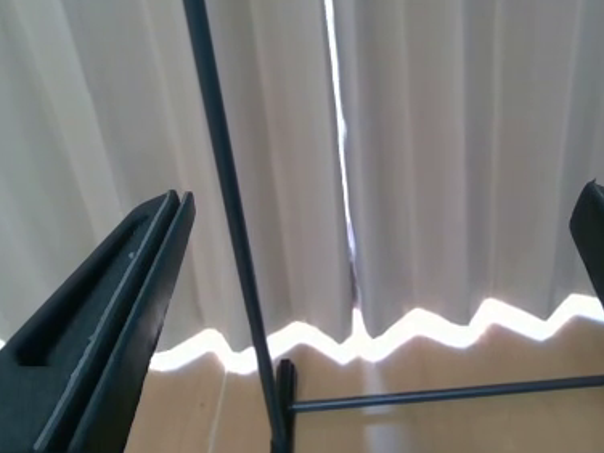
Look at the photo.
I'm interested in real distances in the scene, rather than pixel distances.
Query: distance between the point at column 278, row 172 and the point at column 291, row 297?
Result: Approximately 0.290 metres.
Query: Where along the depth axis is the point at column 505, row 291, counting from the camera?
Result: 1.048 metres, roughly.
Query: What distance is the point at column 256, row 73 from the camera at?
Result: Estimated at 0.869 metres.
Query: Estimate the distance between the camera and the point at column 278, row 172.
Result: Maybe 0.961 metres.
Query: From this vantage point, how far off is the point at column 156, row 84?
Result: About 0.869 metres.
